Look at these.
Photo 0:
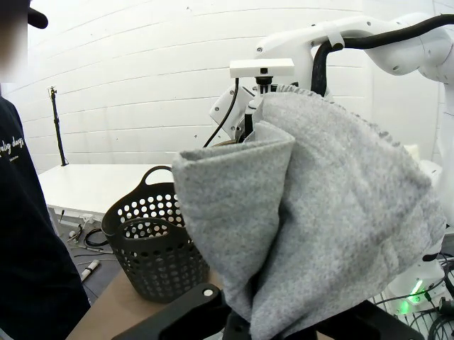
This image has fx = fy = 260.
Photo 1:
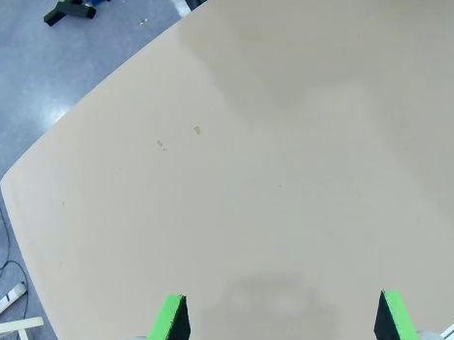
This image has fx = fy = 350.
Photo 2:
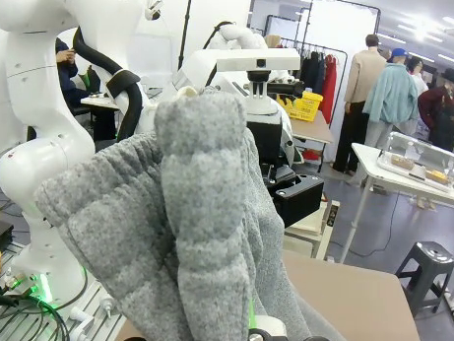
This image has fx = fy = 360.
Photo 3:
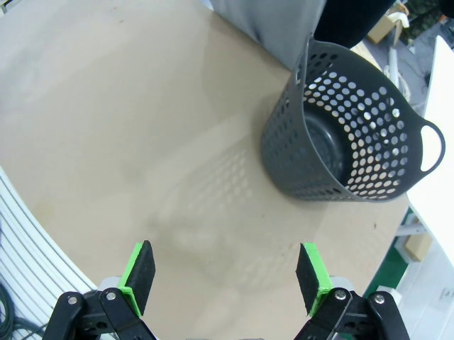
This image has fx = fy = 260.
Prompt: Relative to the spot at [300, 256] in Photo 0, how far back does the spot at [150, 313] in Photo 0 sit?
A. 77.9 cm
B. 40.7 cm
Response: B

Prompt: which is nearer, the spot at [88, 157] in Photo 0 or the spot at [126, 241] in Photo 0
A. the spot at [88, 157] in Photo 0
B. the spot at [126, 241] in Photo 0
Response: B

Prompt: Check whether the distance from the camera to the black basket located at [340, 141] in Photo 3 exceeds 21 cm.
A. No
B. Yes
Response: B

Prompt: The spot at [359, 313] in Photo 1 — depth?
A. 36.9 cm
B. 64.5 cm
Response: A

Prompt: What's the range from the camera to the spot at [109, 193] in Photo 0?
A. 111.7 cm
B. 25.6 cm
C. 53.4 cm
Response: A

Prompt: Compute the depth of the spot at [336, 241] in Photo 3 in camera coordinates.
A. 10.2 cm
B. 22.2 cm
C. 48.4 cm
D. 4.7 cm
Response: C

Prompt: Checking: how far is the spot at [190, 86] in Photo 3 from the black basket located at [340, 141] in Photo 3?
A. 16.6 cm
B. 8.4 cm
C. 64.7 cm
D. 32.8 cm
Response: D

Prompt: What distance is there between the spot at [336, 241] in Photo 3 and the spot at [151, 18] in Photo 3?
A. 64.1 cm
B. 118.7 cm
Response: A

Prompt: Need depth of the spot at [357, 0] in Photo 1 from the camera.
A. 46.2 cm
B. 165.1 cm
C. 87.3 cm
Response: A

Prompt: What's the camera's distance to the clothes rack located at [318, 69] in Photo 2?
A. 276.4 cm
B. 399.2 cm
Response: B

